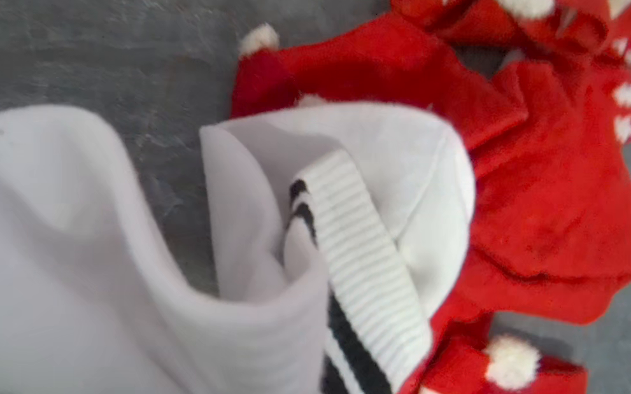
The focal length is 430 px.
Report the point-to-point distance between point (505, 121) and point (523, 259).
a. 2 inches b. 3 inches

a. 2 inches

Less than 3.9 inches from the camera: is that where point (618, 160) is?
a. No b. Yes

a. No

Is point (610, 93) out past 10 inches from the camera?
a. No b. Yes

a. No

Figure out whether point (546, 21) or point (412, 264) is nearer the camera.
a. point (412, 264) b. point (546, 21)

a. point (412, 264)

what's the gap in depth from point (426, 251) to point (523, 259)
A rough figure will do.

1 inch

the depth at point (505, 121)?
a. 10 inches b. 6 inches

b. 6 inches

